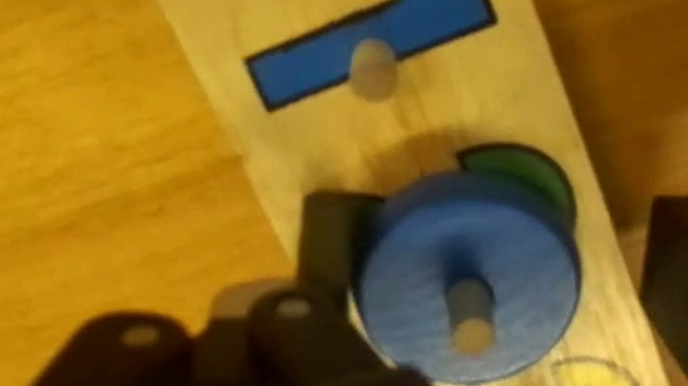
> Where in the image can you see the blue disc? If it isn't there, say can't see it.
(x=470, y=284)
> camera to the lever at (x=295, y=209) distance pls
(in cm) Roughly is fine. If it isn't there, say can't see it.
can't see it
